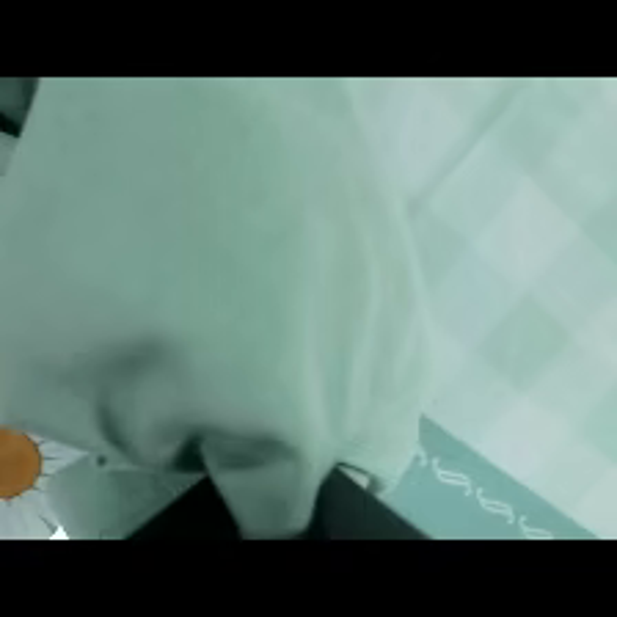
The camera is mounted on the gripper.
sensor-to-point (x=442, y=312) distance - 31.2 centimeters
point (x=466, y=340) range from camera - 31.9 centimeters
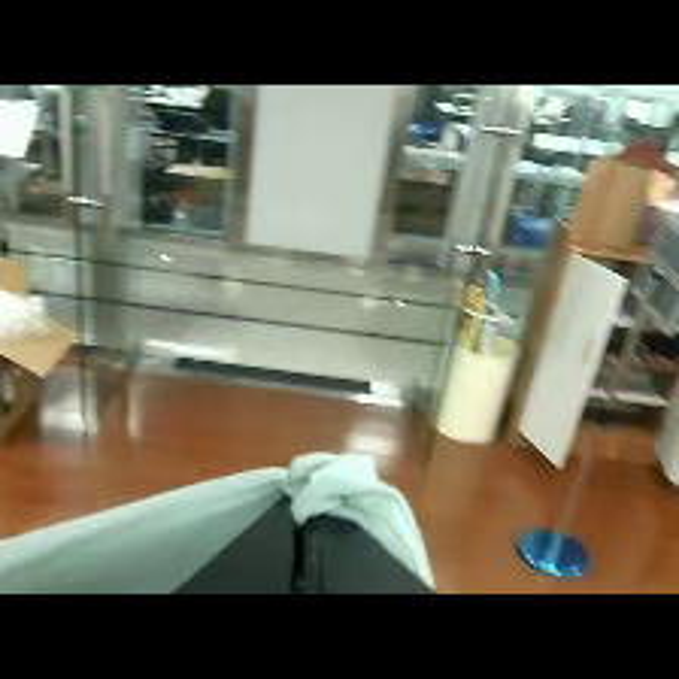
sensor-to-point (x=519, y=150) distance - 222.2 centimeters
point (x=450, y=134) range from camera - 223.3 centimeters
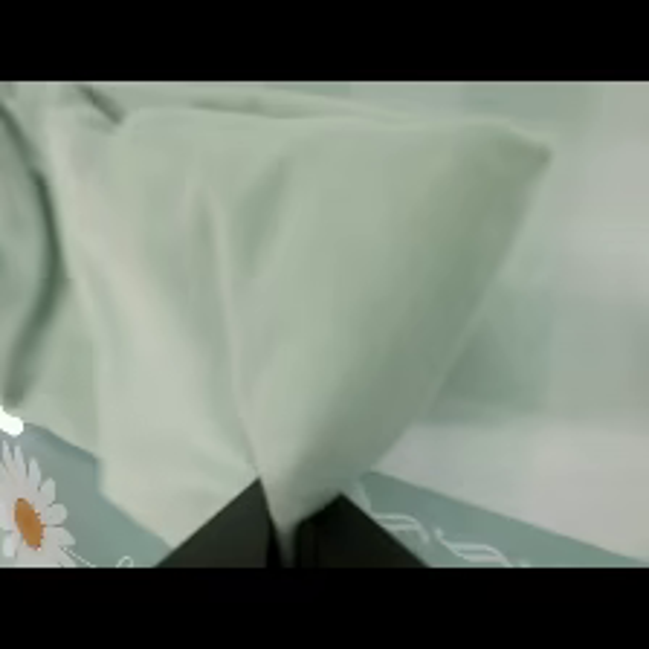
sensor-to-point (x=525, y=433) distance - 22.7 centimeters
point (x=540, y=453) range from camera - 22.5 centimeters
